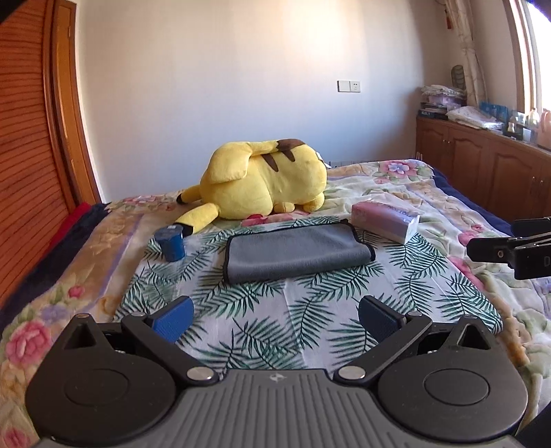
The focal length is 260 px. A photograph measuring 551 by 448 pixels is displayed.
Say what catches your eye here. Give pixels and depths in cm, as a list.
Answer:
- palm-leaf cloth [275, 310]: 39.5 cm
- floral bedspread [396, 186]: 88.5 cm

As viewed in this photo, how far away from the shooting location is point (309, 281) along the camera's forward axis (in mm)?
453

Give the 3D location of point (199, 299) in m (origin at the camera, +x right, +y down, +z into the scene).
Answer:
(-0.138, 0.107, 0.429)

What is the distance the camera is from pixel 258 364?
30.9cm

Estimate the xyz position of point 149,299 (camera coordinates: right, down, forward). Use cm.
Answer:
(-24.1, 11.4, 42.9)

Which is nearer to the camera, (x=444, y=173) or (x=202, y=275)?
(x=202, y=275)

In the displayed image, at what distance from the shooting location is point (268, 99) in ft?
4.91

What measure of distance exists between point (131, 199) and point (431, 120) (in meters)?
1.91

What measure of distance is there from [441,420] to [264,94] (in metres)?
1.74

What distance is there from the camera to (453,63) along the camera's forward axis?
1.35 metres

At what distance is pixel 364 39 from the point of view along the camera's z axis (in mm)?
1318

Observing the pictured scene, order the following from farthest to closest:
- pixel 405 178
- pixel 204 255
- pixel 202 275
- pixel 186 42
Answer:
pixel 186 42
pixel 405 178
pixel 204 255
pixel 202 275

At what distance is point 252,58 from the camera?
1.34 m

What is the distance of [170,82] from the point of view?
4.374ft

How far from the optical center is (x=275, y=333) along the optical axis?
35.5 cm

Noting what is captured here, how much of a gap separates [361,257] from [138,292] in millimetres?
438

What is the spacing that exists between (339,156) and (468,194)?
94.6cm
